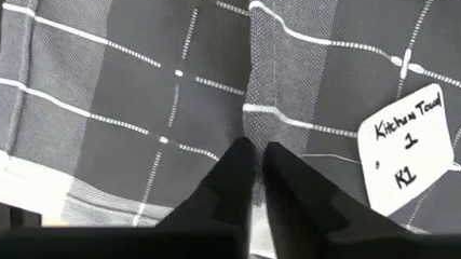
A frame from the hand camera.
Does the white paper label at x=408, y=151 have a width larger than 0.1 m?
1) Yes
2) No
2)
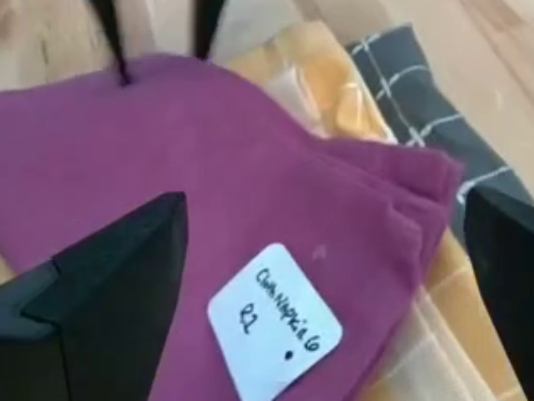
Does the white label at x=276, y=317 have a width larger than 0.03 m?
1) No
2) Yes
2)
